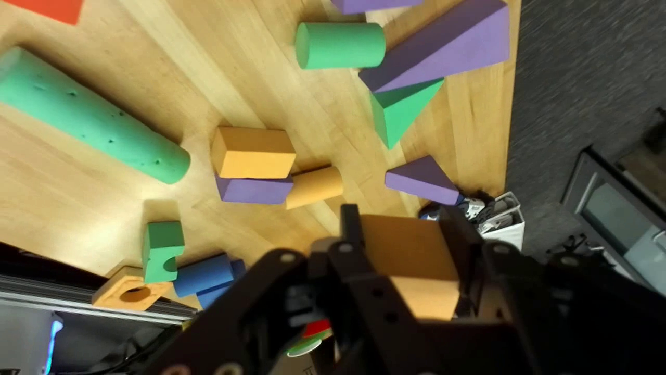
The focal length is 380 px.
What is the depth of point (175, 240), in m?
0.449
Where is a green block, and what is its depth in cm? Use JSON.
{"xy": [165, 240], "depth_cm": 44.4}
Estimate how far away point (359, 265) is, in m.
0.115
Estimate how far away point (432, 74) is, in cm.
38.3
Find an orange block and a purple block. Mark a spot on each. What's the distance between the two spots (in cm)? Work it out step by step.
Orange block: pixel (253, 154), depth: about 38.2 cm
Purple block: pixel (419, 178), depth: about 55.6 cm
Difference in the image plane: about 20.7 cm
Depth difference = 55.6 - 38.2 = 17.4 cm
Straight-line distance = sqrt(difference in the image plane^2 + depth difference^2) = sqrt(20.7^2 + 17.4^2) = 27.0 cm
